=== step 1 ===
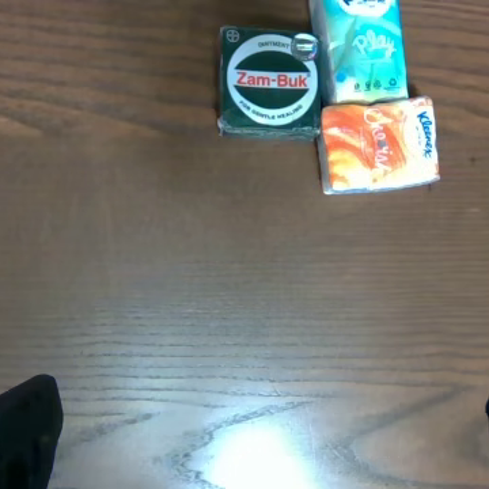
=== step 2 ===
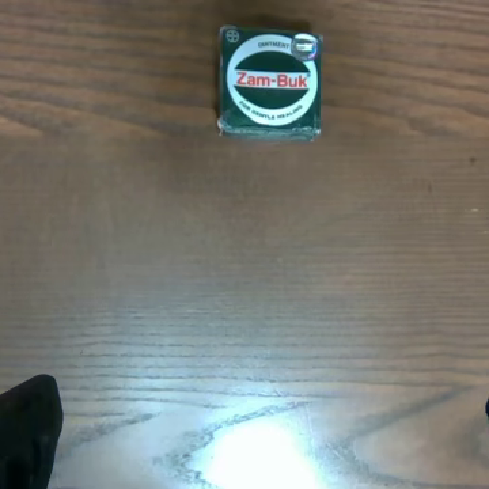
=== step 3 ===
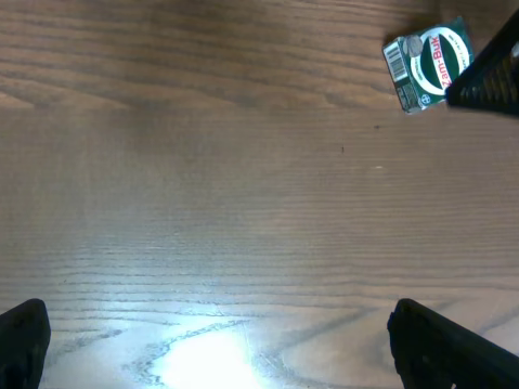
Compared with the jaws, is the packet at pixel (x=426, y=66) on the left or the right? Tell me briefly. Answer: Should be right.
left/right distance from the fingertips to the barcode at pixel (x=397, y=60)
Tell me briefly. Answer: Close to 15.5 centimetres to the right.
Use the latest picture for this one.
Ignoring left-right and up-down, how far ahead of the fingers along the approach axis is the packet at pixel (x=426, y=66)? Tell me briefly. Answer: About 23.6 centimetres along the axis.
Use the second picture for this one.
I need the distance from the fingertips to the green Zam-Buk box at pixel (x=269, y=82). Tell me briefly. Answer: Around 22.0 centimetres to the green Zam-Buk box at pixel (x=269, y=82).
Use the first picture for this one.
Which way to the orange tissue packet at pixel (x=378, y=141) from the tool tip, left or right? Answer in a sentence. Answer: Pretty sure it's right.
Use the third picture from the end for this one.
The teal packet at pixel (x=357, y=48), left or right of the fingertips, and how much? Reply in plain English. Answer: 5.2 centimetres to the right to line up with the teal packet at pixel (x=357, y=48).
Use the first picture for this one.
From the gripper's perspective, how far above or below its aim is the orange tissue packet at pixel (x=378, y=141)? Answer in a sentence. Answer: Offset is 1.0 centimetres up.
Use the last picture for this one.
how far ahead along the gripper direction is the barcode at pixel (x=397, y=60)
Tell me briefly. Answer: Close to 25.1 centimetres.
